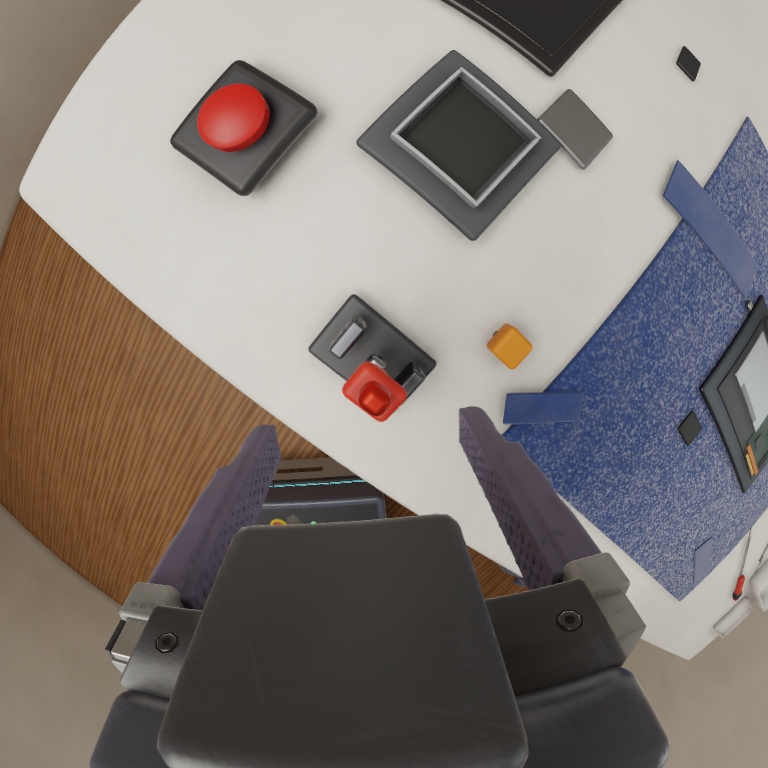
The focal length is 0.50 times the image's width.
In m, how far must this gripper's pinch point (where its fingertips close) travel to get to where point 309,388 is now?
0.164

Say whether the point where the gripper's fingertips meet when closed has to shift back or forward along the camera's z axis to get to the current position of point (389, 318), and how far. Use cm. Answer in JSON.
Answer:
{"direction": "forward", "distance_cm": 13.6}

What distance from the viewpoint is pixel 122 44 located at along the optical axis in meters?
0.197

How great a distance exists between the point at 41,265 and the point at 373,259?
138.8 centimetres

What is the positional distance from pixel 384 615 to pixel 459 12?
1.286ft

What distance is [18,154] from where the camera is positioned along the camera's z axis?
675 mm

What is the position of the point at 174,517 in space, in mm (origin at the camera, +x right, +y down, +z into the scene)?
(-807, 514, 1254)

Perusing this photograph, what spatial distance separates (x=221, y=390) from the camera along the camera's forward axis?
1093 mm

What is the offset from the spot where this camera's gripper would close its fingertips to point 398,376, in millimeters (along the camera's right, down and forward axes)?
(18, -28, 125)

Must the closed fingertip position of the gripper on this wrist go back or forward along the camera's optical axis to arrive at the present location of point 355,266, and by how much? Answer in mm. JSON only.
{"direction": "forward", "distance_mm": 121}

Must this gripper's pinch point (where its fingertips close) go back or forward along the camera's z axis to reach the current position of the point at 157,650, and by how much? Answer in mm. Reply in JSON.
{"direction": "back", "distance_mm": 122}

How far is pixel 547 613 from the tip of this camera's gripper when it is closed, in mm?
122

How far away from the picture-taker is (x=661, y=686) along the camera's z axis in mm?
1075

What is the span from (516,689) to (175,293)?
1.112 ft

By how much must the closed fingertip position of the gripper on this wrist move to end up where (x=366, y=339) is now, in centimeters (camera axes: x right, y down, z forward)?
(-0.7, -5.7, 12.9)

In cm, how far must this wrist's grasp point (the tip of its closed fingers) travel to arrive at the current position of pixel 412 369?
11.6

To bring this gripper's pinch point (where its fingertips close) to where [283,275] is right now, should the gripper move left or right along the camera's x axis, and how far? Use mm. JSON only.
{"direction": "left", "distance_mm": 73}

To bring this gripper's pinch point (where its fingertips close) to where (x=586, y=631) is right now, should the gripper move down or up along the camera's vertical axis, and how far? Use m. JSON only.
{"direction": "down", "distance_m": 0.017}

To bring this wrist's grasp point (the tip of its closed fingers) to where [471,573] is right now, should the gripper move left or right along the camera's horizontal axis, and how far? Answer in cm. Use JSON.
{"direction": "right", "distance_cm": 1.7}

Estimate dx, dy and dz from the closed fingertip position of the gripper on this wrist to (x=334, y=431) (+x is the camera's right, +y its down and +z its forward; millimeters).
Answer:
(-37, 20, 167)
